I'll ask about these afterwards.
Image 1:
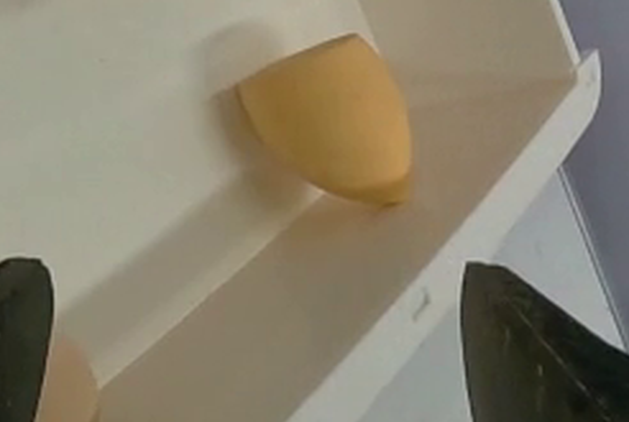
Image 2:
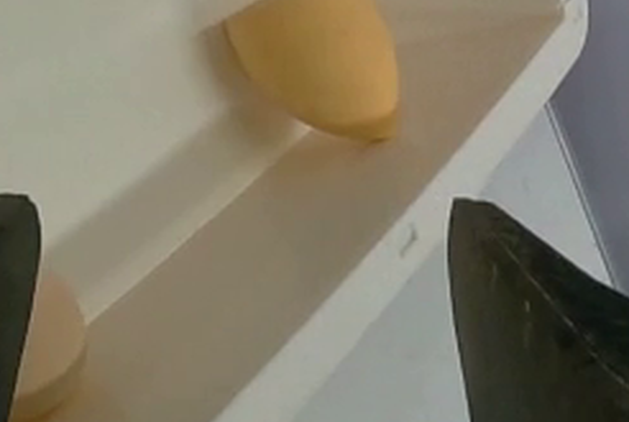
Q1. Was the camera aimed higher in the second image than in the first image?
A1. No.

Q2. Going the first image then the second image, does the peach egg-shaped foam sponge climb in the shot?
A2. Yes.

